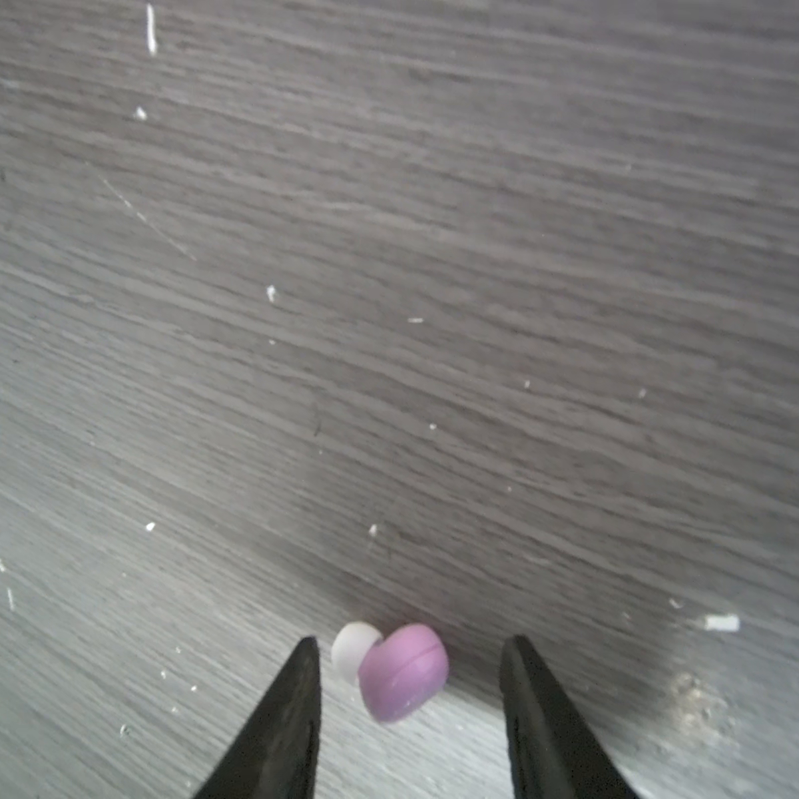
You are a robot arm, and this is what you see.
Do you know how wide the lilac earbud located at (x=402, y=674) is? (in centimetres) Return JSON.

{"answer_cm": 2}

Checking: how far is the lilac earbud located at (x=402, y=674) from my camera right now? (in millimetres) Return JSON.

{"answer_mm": 94}

